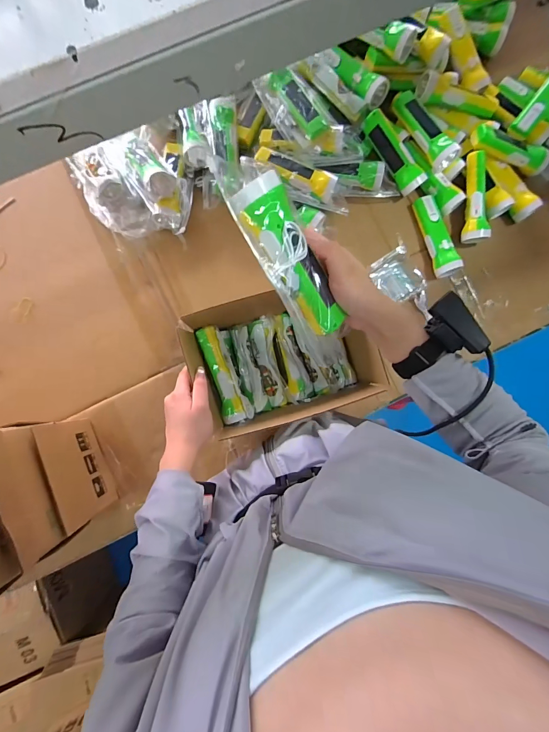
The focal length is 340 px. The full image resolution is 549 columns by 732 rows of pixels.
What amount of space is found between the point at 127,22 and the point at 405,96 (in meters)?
0.694

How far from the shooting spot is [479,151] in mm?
661

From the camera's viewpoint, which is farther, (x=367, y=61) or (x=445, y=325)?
(x=367, y=61)

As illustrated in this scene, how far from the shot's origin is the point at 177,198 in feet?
2.206

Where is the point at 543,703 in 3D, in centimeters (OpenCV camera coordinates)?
(12.0, 15.0, 15.1)

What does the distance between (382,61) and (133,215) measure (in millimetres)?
568

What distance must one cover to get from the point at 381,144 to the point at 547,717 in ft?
2.640

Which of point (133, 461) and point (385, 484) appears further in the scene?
point (133, 461)

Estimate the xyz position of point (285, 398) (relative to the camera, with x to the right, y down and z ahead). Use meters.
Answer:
(0.021, 0.061, 0.648)

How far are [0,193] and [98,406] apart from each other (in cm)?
48.7

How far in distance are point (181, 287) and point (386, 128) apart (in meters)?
0.508

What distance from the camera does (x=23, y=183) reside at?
0.710 m

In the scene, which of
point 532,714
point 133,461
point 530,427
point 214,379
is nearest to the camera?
point 532,714

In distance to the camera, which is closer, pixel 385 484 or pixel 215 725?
pixel 215 725

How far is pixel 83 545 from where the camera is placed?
0.651 m

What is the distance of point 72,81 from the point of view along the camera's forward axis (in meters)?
0.194

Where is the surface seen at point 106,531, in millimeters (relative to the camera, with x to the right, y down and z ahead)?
(-327, 322, 661)

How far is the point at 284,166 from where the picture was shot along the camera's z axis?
0.664 m

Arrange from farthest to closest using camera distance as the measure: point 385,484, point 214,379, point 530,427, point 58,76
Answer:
point 214,379
point 530,427
point 385,484
point 58,76

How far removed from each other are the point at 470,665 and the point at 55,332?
30.76 inches

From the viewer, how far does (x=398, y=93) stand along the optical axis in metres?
0.691

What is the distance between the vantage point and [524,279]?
71.8 cm

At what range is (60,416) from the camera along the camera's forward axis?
67.6 centimetres
